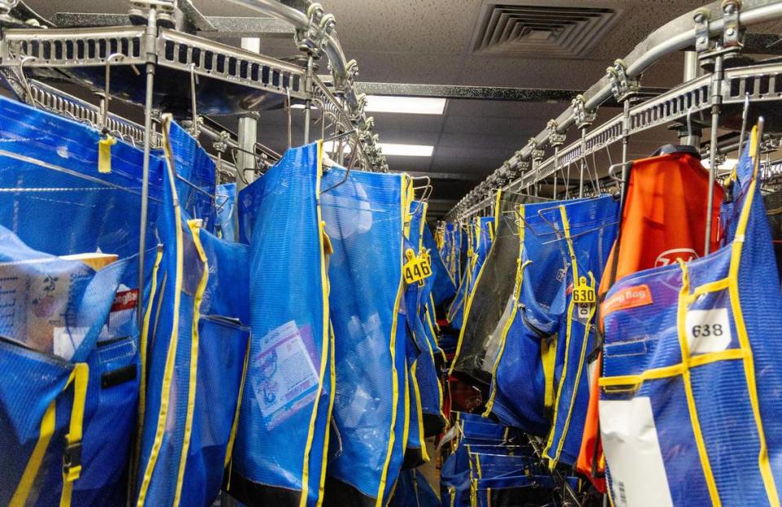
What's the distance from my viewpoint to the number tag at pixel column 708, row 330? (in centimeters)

Around 99.7 cm

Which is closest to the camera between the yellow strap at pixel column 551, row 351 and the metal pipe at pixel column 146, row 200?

The metal pipe

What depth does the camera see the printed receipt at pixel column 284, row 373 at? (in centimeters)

Around 111.8 cm

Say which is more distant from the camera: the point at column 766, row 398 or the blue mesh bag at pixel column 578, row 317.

The blue mesh bag at pixel column 578, row 317

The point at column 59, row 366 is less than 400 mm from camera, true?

Nope

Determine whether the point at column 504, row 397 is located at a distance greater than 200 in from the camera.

Nope

